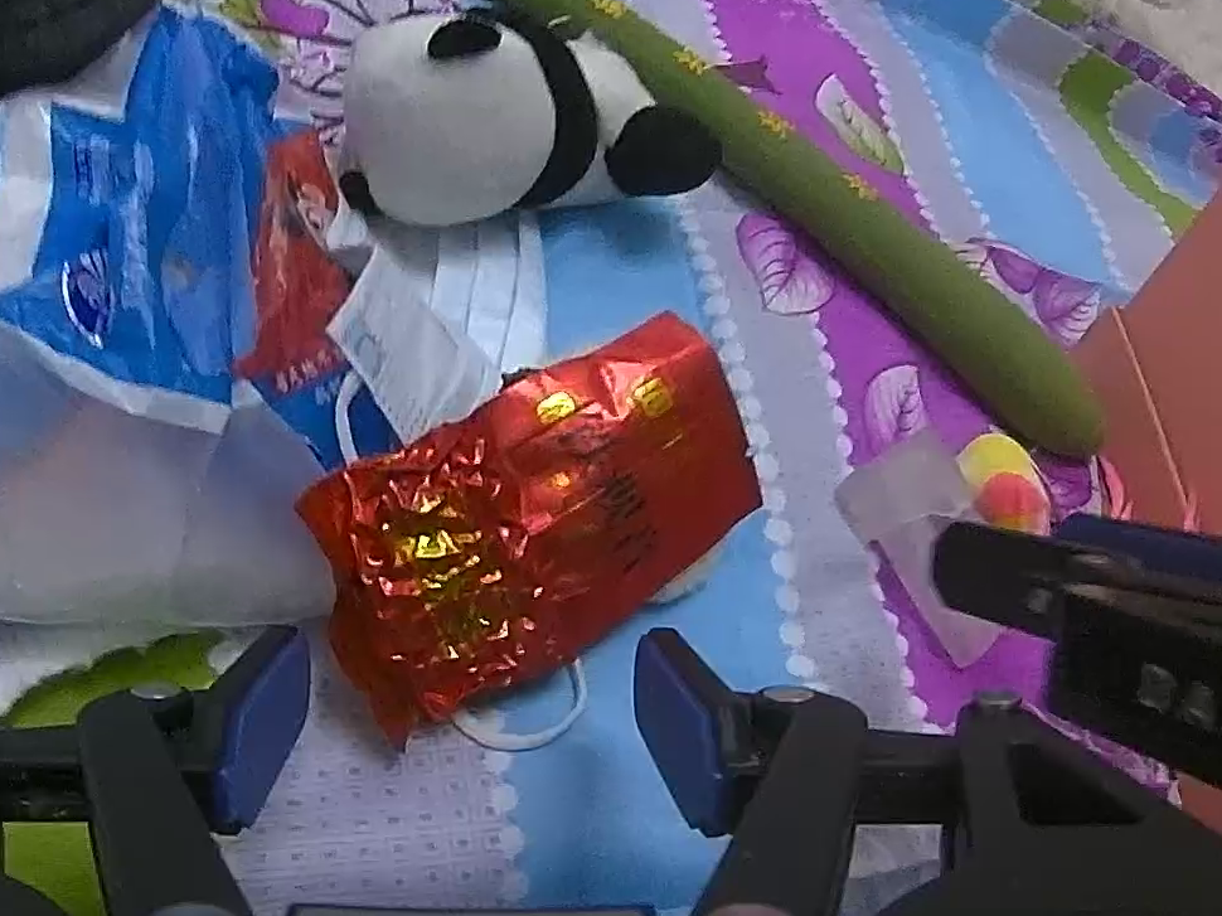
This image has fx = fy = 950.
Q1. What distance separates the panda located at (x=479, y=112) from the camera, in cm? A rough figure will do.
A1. ~23 centimeters

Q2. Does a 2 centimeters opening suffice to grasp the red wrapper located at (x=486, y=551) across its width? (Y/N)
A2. N

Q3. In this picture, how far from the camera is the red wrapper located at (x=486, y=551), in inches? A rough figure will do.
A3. ~7 inches

